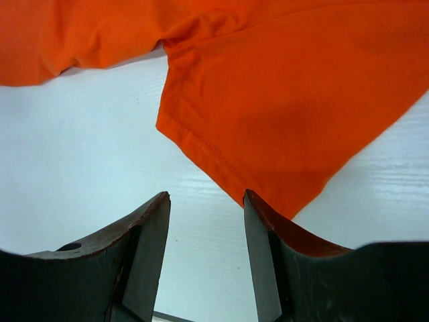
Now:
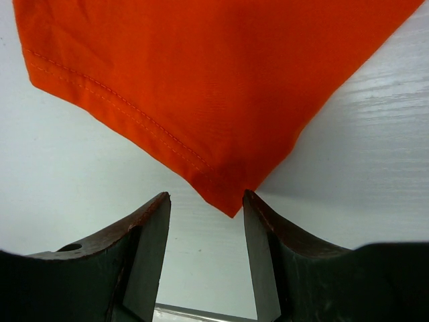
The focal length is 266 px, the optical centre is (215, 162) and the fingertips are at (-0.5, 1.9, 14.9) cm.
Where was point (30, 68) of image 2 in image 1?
[159, 119]
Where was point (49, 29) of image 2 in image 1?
[178, 100]
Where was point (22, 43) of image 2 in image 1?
[160, 105]
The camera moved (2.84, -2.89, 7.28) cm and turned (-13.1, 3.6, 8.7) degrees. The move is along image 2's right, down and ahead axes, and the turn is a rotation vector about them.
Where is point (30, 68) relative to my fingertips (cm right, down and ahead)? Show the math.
Same point in image 1: (159, 119)
Lens distortion: small
Without the rotation = (159, 119) rotated by (13.1, -3.6, -8.7) degrees = (126, 63)
Parallax in x = 126 − 30 = 96 px
Pixels from centre = 126 − 215 = -89 px
Depth = (focal length × move right − pixels from centre × move ahead) / parallax = (266 × 2.84 − (-89) × 7.28) / 96 = (755.44 − (-647.92)) / 96 = 1403.36 / 96 = 14.6 cm
Right of the camera ≈ -10.3 cm
Down from the camera ≈ -5.2 cm
From the fingertips = (right, down, depth) − fingertips = (-10.3, -5.2, 14.6) − (-0.5, 1.9, 14.9) = (-9.8, -7.1, -0.3) cm
Between the fingers? no
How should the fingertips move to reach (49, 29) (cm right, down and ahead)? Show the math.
Same point in image 1: (178, 100)
Lens distortion: small
Without the rotation = (178, 100) rotated by (13.1, -3.6, -8.7) degrees = (142, 39)
Parallax in x = 142 − 49 = 93 px
Pixels from centre = 142 − 215 = -73 px
Depth = (focal length × move right − pixels from centre × move ahead) / parallax = (266 × 2.84 − (-73) × 7.28) / 93 = (755.44 − (-531.44)) / 93 = 1286.88 / 93 = 13.8 cm
Right of the camera ≈ -8.7 cm
Down from the camera ≈ -7.0 cm
From the fingertips = (right, down, depth) − fingertips = (-8.7, -7.0, 13.8) − (-0.5, 1.9, 14.9) = (-8.2, -8.9, -1.1) cm
Between the fingers? no
